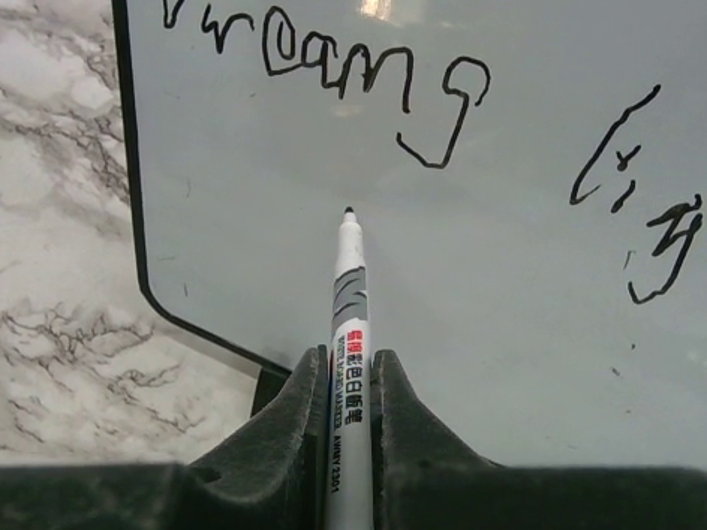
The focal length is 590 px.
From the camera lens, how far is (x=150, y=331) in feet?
1.02

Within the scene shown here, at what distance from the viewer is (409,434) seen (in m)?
0.09

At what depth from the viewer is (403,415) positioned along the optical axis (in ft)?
0.33

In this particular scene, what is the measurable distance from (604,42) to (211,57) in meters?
0.12

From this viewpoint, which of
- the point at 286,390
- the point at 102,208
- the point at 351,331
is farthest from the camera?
the point at 102,208

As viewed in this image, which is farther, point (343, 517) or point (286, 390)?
point (286, 390)

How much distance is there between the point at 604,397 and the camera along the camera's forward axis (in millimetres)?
211

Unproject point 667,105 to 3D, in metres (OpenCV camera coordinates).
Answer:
(0.083, -0.042, 0.151)

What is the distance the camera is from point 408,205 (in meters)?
0.20

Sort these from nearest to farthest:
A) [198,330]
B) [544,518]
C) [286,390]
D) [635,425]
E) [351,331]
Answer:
[544,518]
[286,390]
[351,331]
[635,425]
[198,330]

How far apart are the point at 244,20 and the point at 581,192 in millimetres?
118

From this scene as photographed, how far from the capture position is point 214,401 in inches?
11.50

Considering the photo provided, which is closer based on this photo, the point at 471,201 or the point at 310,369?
the point at 310,369

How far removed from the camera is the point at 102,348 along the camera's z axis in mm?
306

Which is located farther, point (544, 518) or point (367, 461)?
point (367, 461)

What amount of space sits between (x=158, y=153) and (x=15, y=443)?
158 mm

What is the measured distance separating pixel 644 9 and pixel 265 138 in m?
0.12

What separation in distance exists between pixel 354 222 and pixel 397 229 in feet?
0.07

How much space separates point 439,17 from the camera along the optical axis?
0.536 feet

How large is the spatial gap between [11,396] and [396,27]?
0.25 meters

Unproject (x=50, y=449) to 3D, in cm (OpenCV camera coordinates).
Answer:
(-14.2, 8.7, 27.7)

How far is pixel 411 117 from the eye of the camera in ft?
0.60

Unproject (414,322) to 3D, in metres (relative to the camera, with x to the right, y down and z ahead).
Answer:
(0.024, 0.023, 0.230)
